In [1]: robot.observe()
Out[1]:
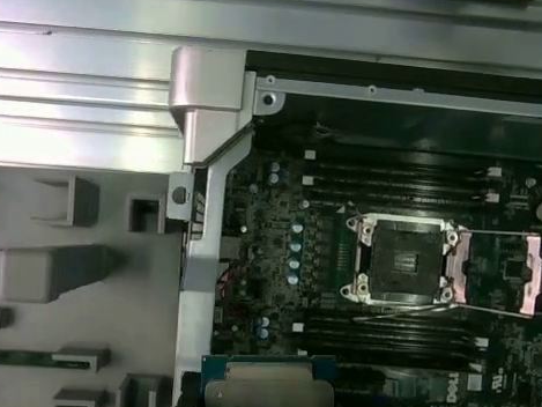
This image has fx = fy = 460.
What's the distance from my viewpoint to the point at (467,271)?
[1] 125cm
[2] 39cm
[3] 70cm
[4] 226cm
2
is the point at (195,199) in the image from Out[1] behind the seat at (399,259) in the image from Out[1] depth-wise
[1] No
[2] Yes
1
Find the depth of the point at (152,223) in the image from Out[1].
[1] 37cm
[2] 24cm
1
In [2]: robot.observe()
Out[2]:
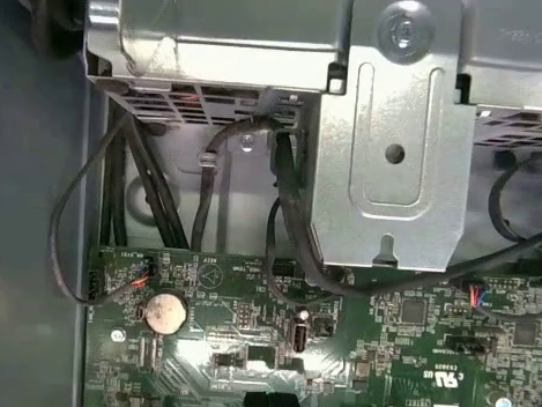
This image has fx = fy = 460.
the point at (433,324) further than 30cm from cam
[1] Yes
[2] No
2
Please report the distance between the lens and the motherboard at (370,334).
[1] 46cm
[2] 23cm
2
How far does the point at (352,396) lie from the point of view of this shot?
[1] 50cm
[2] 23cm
2
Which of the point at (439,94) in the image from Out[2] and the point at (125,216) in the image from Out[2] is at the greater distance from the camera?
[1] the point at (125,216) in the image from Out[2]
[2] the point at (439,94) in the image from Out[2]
1
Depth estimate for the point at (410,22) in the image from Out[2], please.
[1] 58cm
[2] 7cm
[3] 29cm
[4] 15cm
4
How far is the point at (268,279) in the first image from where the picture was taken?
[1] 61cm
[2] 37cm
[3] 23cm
2
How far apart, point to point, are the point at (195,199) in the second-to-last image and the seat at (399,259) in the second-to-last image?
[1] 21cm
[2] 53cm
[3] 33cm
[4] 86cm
1
